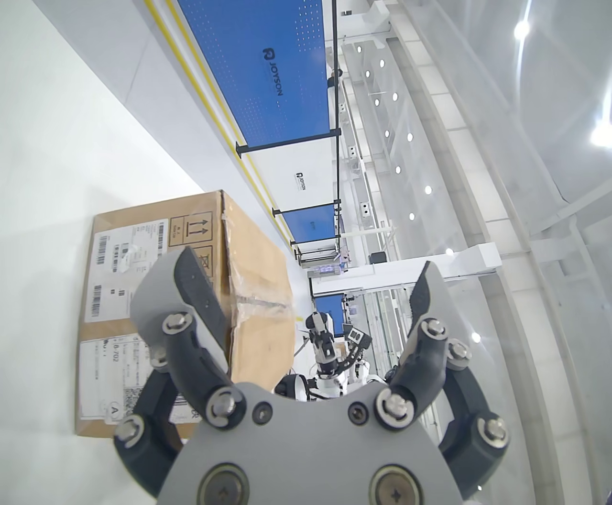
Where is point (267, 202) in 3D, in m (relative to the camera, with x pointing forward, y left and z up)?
(3.451, 0.668, 0.758)

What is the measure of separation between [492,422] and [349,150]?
8748 mm

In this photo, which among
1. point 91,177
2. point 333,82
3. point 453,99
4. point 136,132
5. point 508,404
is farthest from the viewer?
point 453,99

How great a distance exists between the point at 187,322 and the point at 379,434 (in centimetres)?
6.5

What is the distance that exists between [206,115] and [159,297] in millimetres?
2316

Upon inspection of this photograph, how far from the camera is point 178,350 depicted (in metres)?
0.068

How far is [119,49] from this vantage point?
1.014 m

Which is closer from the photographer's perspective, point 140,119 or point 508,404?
point 140,119

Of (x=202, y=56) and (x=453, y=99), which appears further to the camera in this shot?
(x=453, y=99)

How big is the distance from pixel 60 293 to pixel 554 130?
6709 mm

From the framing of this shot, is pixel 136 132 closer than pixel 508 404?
Yes

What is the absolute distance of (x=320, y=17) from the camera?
1.523 metres

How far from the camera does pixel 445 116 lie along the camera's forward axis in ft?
21.812

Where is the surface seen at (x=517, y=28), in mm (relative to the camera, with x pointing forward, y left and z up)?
(3860, -4083, 4453)

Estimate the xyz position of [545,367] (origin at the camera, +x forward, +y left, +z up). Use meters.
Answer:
(4.412, -4.955, -2.437)

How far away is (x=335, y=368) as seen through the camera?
553 mm

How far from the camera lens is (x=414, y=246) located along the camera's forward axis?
768.7 cm

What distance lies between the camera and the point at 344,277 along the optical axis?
22.073 ft

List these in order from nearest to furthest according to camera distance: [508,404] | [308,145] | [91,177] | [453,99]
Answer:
1. [91,177]
2. [308,145]
3. [508,404]
4. [453,99]

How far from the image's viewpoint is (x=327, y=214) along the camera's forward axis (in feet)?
13.088

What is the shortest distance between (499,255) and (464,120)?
13.584ft

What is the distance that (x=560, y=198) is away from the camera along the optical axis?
4.323 meters

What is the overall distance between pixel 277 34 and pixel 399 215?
7.232 meters
